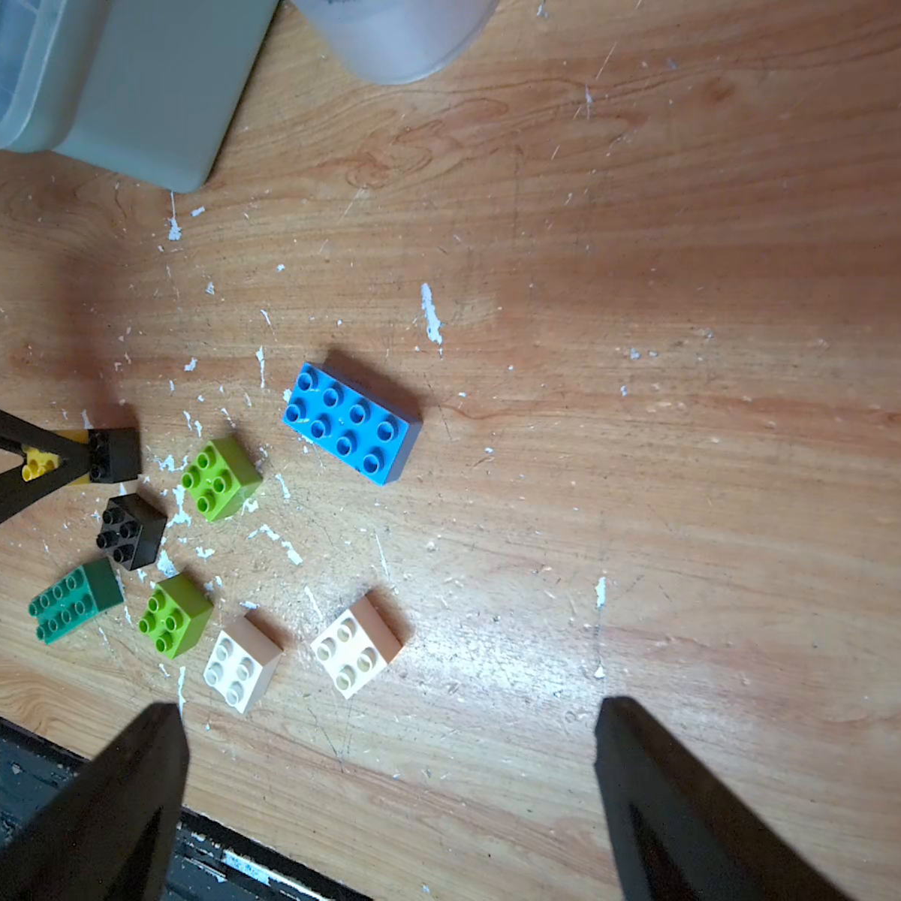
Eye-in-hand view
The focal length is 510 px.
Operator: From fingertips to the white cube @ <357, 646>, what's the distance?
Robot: 6.4 inches
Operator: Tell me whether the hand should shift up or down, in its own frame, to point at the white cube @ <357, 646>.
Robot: down
